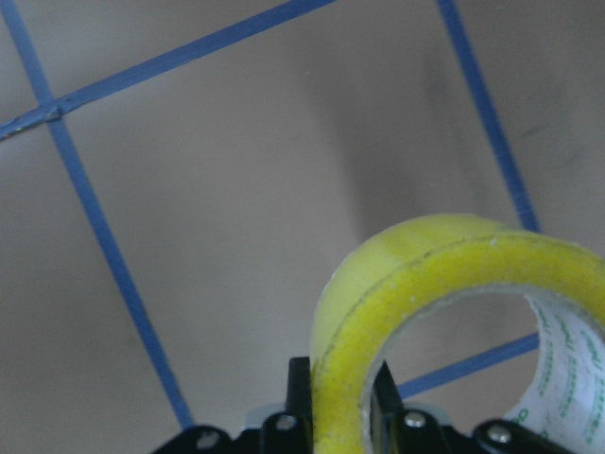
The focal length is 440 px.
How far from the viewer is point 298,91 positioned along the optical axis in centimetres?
26.0

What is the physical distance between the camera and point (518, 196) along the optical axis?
0.863 feet

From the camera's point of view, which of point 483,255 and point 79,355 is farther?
point 79,355

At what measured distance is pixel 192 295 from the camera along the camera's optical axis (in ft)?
0.890

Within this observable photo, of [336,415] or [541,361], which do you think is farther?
[541,361]

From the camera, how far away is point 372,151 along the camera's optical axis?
10.33 inches

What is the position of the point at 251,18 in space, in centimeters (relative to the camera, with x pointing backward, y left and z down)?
(-25.7, 3.1, -12.2)

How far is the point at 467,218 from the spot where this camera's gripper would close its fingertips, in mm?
110

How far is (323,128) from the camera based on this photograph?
0.262m

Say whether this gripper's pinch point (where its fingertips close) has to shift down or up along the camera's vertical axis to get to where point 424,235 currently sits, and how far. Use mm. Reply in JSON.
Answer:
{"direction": "up", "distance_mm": 55}

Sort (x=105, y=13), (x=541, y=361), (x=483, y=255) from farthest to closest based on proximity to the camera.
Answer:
(x=105, y=13), (x=541, y=361), (x=483, y=255)

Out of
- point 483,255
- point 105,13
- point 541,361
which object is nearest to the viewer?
point 483,255

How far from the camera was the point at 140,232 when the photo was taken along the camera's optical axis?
0.269m

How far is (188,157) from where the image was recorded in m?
0.265

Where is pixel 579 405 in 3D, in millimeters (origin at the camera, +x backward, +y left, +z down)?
(-150, -95, 61)

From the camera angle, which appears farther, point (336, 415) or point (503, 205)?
point (503, 205)

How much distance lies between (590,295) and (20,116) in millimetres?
302

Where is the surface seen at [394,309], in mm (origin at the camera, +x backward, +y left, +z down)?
(-126, -26, 24)

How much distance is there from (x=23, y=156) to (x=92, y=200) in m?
0.050

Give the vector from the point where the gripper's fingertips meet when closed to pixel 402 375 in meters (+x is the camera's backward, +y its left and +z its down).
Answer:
(-0.113, -0.049, 0.035)

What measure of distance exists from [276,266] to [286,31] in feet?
0.457

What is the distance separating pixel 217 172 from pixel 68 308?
127 millimetres

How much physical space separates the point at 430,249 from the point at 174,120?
19.1 cm

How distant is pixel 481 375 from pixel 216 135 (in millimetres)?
219

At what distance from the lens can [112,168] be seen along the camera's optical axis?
266 mm

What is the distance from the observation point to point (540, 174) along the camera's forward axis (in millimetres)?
262

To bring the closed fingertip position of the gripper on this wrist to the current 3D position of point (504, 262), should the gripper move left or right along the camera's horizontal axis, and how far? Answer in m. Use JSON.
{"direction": "right", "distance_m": 0.045}
